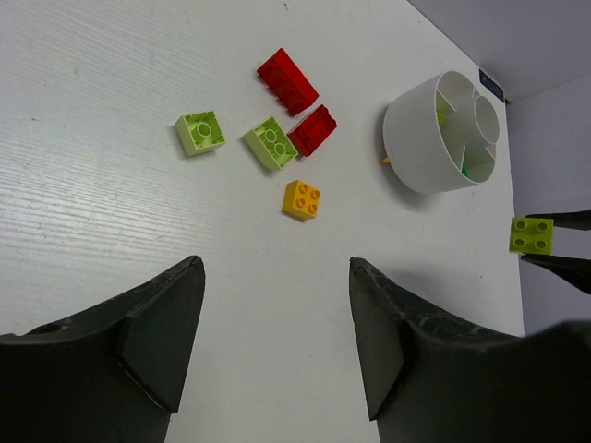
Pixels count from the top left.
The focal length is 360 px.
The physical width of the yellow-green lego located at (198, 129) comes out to 3.6 cm.
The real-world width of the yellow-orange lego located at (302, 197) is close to 3.6 cm.
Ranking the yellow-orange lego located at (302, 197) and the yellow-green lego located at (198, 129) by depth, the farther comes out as the yellow-orange lego.
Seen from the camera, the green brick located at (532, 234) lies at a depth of 32.0 cm.
